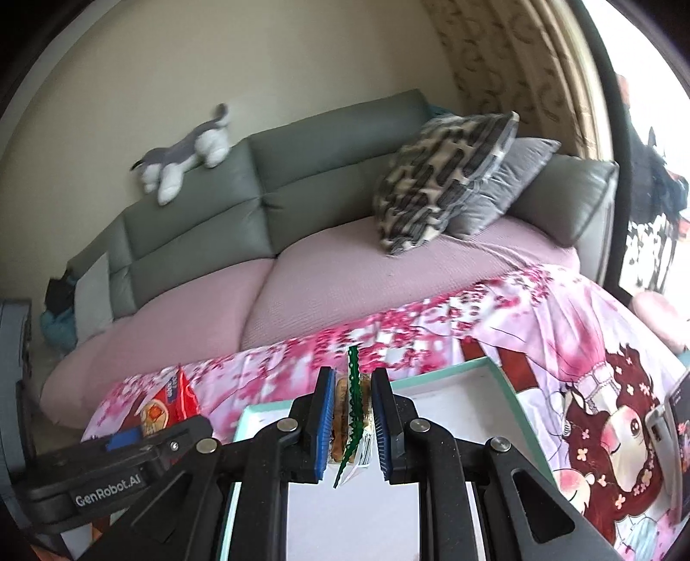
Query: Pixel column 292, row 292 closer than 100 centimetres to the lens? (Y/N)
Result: Y
